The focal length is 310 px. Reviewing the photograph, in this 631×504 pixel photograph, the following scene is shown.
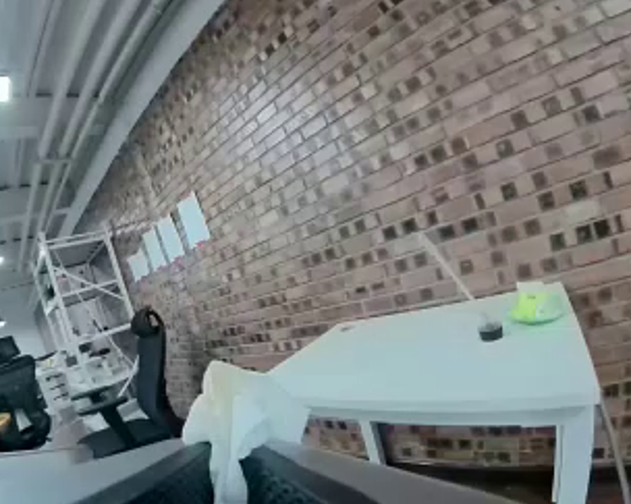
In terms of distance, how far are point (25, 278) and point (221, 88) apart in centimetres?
417.7

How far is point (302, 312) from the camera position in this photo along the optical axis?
1410 millimetres

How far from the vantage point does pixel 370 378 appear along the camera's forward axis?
0.69 m

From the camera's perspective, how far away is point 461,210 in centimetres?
100.6

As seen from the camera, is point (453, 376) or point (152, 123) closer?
point (453, 376)

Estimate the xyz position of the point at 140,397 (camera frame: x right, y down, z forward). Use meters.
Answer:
(-0.993, 0.860, 1.499)

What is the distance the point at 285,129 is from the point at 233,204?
1.506 feet

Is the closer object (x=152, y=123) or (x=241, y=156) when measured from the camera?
(x=241, y=156)

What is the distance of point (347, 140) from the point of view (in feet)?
3.82

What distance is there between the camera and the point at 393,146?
1086 millimetres

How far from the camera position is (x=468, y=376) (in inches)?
22.26

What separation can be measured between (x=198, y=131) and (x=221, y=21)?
1.923 feet

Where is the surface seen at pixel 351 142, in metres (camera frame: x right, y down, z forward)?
(0.142, -0.400, 1.157)

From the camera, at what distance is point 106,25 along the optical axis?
1.37m

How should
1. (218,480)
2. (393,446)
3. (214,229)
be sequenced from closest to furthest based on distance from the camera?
(218,480) → (393,446) → (214,229)

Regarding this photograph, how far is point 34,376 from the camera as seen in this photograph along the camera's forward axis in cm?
154.0

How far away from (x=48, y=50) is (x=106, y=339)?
8.121ft

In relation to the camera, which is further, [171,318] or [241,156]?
[171,318]

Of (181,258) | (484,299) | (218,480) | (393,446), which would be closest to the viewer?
(218,480)

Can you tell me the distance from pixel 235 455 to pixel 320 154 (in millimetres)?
1234

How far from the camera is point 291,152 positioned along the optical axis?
1302 millimetres

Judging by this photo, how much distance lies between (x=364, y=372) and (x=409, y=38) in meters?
1.04

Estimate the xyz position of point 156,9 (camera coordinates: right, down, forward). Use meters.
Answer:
(-0.714, -1.281, 1.257)
